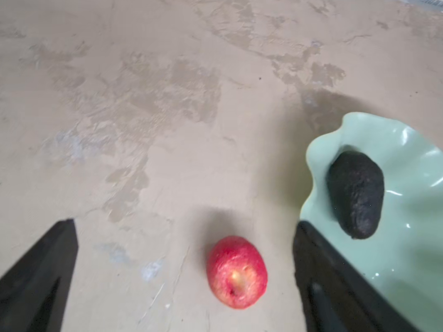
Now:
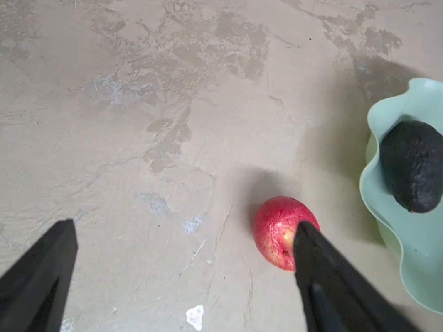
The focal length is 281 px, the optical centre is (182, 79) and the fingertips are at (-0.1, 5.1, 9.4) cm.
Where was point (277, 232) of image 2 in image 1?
[225, 273]
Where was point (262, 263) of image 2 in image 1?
[216, 303]
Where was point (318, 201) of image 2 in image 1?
[270, 235]
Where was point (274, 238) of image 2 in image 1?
[222, 279]
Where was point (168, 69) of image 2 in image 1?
[126, 119]
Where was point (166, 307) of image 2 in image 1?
out of view
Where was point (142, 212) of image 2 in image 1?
[102, 263]
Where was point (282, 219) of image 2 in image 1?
[228, 260]
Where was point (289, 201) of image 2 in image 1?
[237, 241]
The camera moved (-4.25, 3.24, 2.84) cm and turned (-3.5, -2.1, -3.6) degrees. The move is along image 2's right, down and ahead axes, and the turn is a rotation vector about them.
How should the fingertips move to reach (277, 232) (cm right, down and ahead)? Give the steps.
Match in image 1: (225, 273)
Lens distortion: small
Corrected for the turn = (225, 273) rotated by (3.5, 2.1, 3.6) degrees = (222, 252)
Disparity in x = 222 - 277 = -55 px
Pixels from centre = 222 - 182 = 40 px
Depth = (focal length * move right - pixels from centre * move ahead) / disparity = (281 * (-4.25) - 40 * 2.84) / (-55) = (-1194.25 - 113.6) / (-55) = -1307.85 / (-55) = 23.8 cm
Right of the camera: about 8.1 cm
Down from the camera: about 12.2 cm
From the fingertips = (right, down, depth) - fingertips = (8.1, 12.2, 23.8) - (-0.1, 5.1, 9.4) = (8.2, 7.1, 14.4) cm
Is that point where the fingertips would close? no
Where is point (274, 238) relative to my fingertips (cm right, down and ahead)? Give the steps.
Match in image 1: (222, 279)
Lens distortion: small
Corrected for the turn = (222, 279) rotated by (3.5, 2.1, 3.6) degrees = (219, 257)
Disparity in x = 219 - 274 = -55 px
Pixels from centre = 219 - 182 = 37 px
Depth = (focal length * move right - pixels from centre * move ahead) / disparity = (281 * (-4.25) - 37 * 2.84) / (-55) = (-1194.25 - 105.08) / (-55) = -1299.33 / (-55) = 23.6 cm
Right of the camera: about 7.8 cm
Down from the camera: about 12.6 cm
From the fingertips = (right, down, depth) - fingertips = (7.8, 12.6, 23.6) - (-0.1, 5.1, 9.4) = (7.9, 7.5, 14.2) cm
Is that point where the fingertips would close? no
